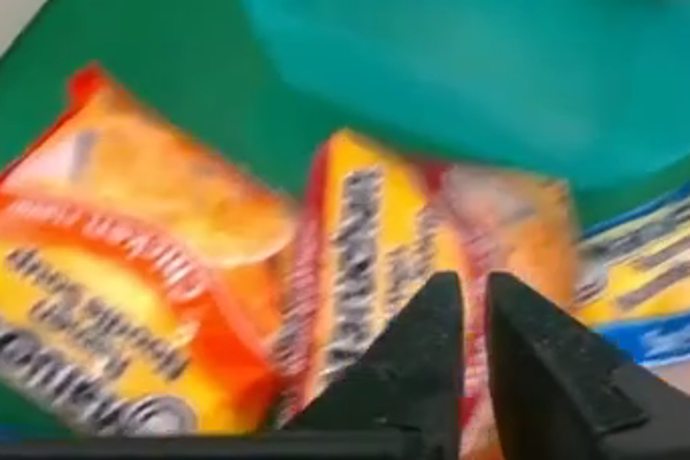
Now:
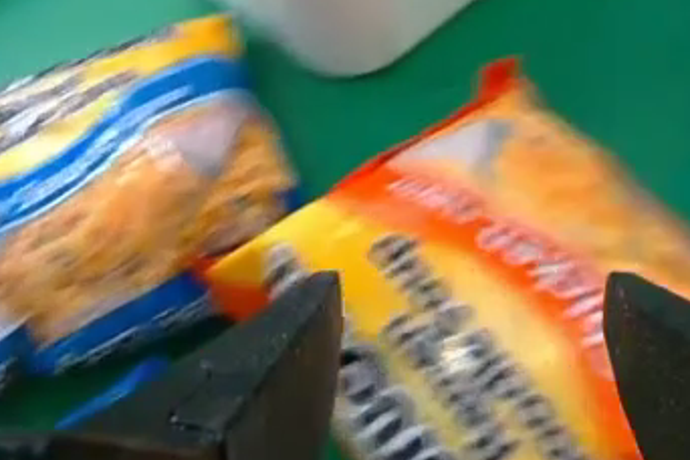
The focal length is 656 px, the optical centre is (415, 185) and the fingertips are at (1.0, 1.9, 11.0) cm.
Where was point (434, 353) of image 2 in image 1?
[68, 319]
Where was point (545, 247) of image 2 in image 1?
[132, 225]
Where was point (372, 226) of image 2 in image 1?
[2, 244]
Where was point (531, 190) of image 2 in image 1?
[116, 183]
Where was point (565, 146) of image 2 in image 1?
[141, 137]
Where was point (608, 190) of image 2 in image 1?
[176, 165]
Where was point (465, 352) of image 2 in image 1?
[87, 313]
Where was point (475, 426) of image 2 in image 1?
[104, 356]
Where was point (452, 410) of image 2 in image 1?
[88, 350]
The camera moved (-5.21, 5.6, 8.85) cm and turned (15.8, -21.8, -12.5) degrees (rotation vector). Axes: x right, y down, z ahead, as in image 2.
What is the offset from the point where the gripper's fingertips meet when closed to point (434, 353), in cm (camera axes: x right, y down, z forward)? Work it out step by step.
Match in image 1: (68, 319)
Lens distortion: small
With the camera's turn undone = (68, 319) rotated by (-15.8, 21.8, 12.5) degrees = (292, 442)
Disparity in x = 292 − 434 = -142 px
Pixels from centre = 292 − 415 = -123 px
Depth = (focal length × move right − pixels from centre × move ahead) / disparity = (656 × (-5.21) − (-123) × 8.85) / (-142) = (-3417.76 − (-1088.55)) / (-142) = -2329.21 / (-142) = 16.4 cm
Right of the camera = (x − centre x) × depth / focal length = (434 − 415) × 16.4 / 656 = 0.5 cm
Down from the camera = (y − centre y) × depth / focal length = (353 − 185) × 16.4 / 656 = 4.2 cm
Offset = (right, down, depth) − fingertips = (0.5, 4.2, 16.4) − (1.0, 1.9, 11.0) = (-0.5, 2.3, 5.4) cm
Between the fingers? no
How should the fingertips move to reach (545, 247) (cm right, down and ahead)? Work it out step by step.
Match in image 1: (132, 225)
Lens distortion: small
With the camera's turn undone = (132, 225) rotated by (-15.8, 21.8, 12.5) degrees = (370, 369)
Disparity in x = 370 − 545 = -175 px
Pixels from centre = 370 − 415 = -45 px
Depth = (focal length × move right − pixels from centre × move ahead) / disparity = (656 × (-5.21) − (-45) × 8.85) / (-175) = (-3417.76 − (-398.25)) / (-175) = -3019.51 / (-175) = 17.3 cm
Right of the camera = (x − centre x) × depth / focal length = (545 − 415) × 17.3 / 656 = 3.4 cm
Down from the camera = (y − centre y) × depth / focal length = (247 − 185) × 17.3 / 656 = 1.6 cm
Offset = (right, down, depth) − fingertips = (3.4, 1.6, 17.3) − (1.0, 1.9, 11.0) = (2.4, -0.3, 6.3) cm
Between the fingers? no
